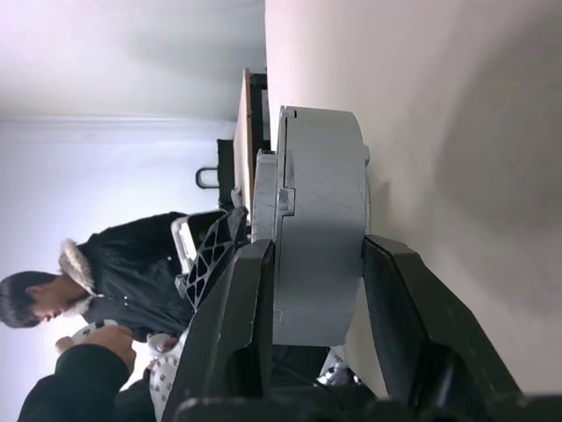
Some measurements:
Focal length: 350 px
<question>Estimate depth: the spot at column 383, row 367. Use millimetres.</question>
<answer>81 mm or so.</answer>
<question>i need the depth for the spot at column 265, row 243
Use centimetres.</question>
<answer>It's roughly 9.5 cm from the lens.</answer>
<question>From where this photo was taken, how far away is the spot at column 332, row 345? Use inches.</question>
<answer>It's 4.6 in away.</answer>
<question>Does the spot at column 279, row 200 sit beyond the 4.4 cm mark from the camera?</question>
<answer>yes</answer>
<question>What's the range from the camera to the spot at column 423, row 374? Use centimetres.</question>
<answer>Looks like 6.4 cm.</answer>
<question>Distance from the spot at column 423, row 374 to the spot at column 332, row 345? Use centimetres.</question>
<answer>Roughly 5.6 cm.</answer>
